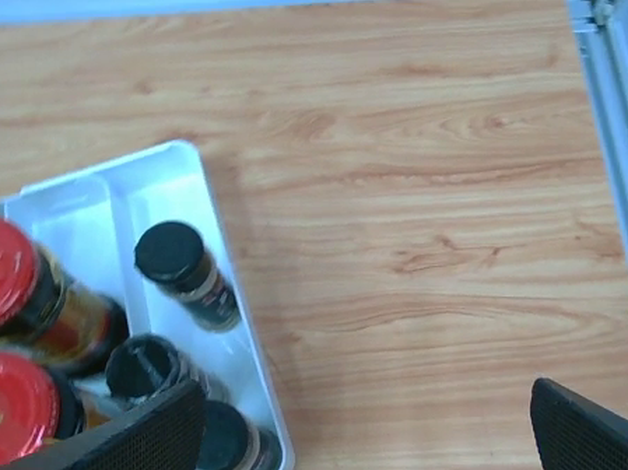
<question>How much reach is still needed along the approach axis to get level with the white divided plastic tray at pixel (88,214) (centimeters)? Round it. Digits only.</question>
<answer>27</answer>
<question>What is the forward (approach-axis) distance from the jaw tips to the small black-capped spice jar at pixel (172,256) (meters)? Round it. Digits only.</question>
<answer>0.15</answer>
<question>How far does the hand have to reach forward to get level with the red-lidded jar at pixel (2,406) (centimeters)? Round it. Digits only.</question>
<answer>5</answer>
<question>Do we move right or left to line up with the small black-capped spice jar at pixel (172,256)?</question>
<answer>left</answer>
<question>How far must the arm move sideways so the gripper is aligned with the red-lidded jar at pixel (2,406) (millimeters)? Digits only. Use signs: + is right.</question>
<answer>-175</answer>
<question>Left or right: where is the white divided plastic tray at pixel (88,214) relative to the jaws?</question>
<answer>left</answer>
